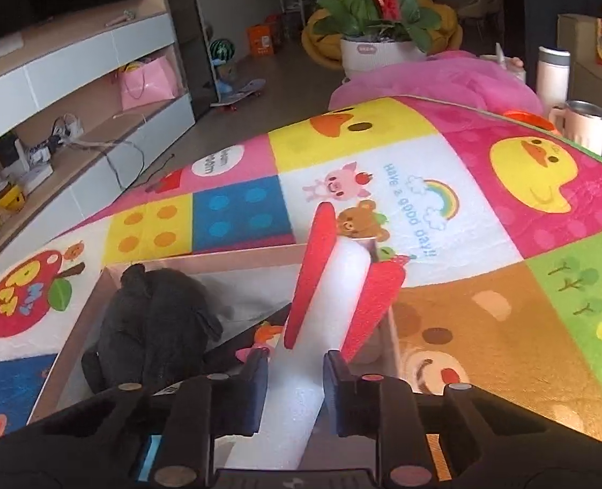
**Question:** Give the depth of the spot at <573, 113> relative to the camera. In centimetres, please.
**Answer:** 55.0

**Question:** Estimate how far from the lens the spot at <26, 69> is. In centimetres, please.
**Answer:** 110.7

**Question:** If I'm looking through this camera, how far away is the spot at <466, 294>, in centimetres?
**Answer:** 31.0

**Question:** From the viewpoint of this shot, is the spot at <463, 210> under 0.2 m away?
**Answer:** Nope

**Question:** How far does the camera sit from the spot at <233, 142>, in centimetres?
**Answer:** 201.2

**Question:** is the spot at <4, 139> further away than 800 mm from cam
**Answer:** Yep

